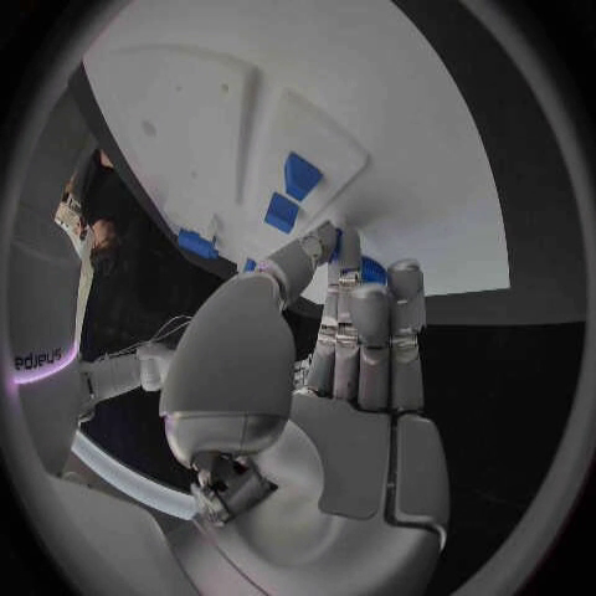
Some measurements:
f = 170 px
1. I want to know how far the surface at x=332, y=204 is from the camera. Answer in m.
0.120 meters.
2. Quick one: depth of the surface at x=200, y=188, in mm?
143 millimeters.
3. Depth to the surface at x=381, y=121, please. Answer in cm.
5.8 centimeters.
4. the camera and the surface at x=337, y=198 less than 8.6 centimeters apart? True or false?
False.
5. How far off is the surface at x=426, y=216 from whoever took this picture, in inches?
3.6 inches.
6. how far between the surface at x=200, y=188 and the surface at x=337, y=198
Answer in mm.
138 millimeters.
